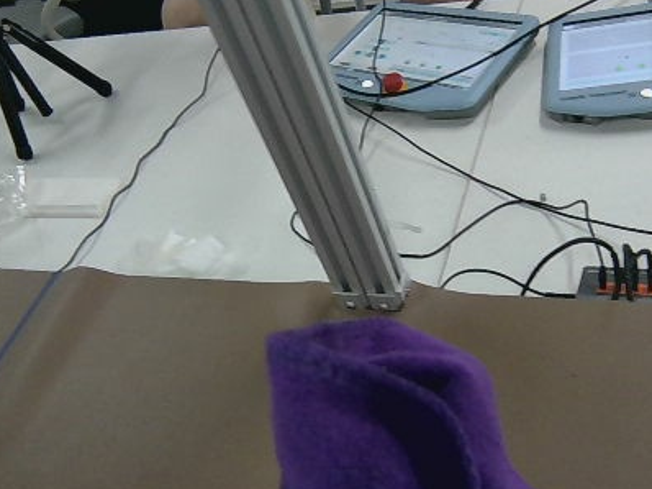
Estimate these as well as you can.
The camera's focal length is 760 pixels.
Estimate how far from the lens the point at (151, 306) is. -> 79.5 centimeters or so.
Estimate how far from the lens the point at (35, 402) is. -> 75.2 centimeters or so.
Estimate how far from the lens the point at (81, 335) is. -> 79.9 centimeters or so.
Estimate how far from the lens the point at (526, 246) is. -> 82.9 centimeters or so.
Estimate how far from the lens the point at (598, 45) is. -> 99.5 centimeters or so.
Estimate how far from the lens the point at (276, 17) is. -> 48.6 centimeters or so.
